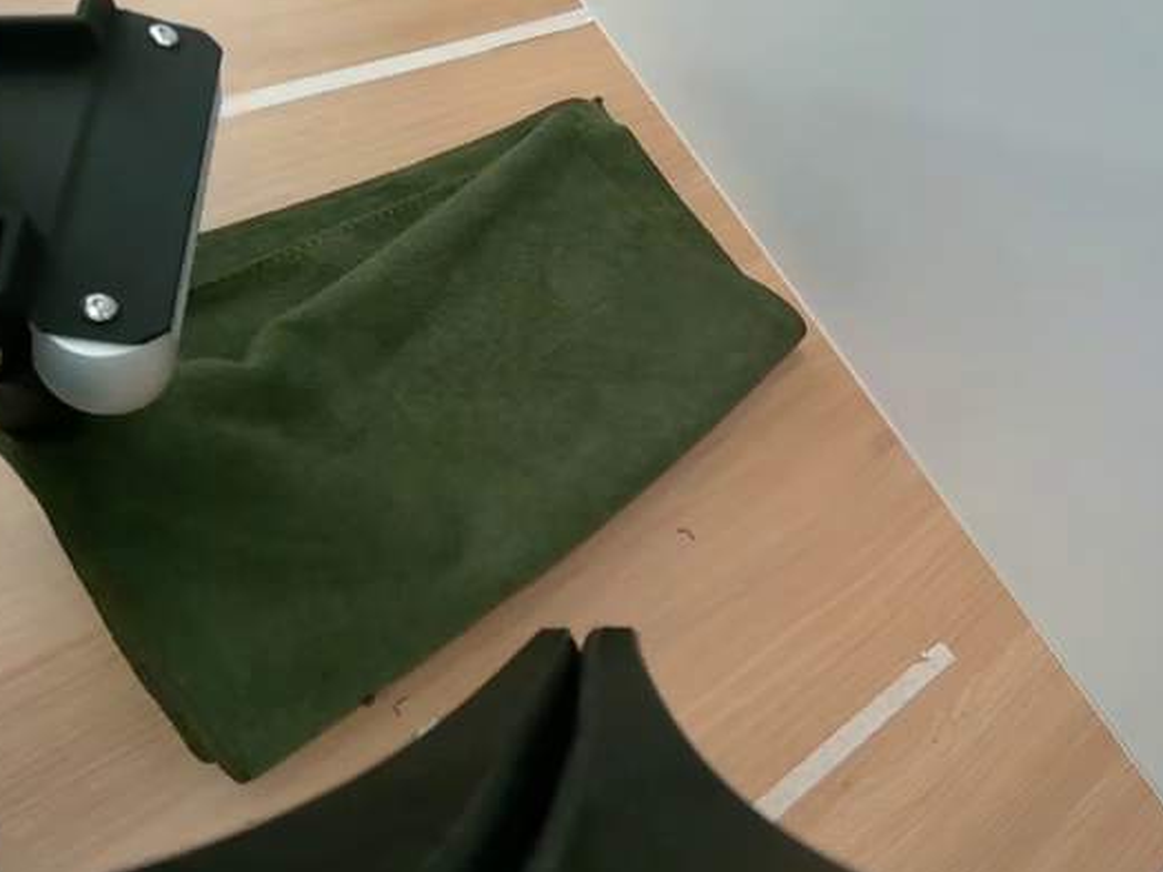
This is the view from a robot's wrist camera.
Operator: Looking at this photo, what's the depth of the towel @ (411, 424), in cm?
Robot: 39.6 cm
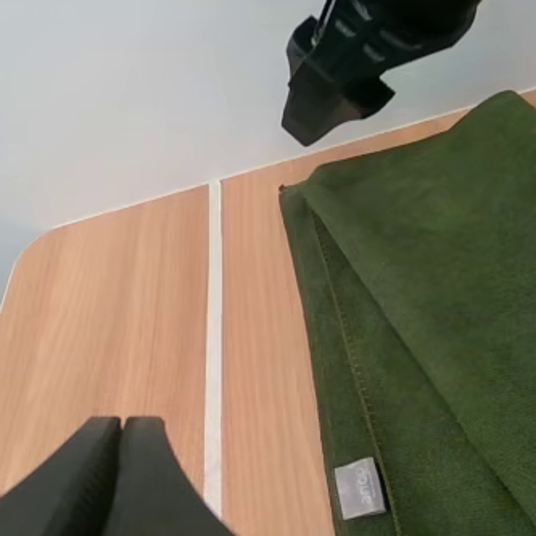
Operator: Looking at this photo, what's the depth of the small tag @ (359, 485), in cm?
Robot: 35.0 cm
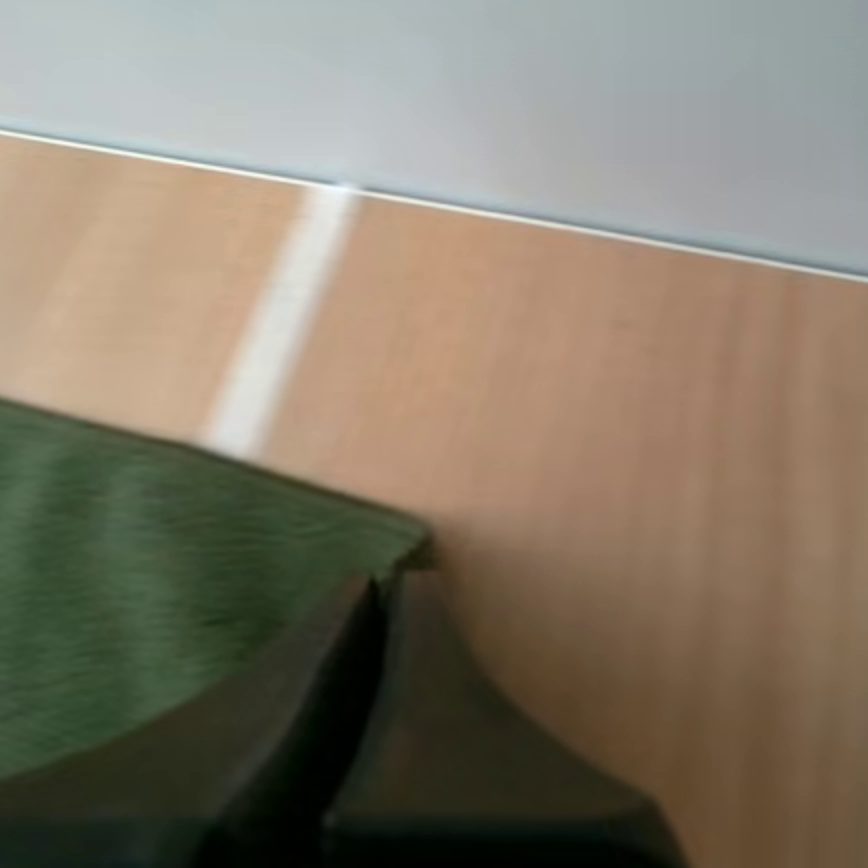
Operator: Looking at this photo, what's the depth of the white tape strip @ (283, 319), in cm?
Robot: 17.0 cm
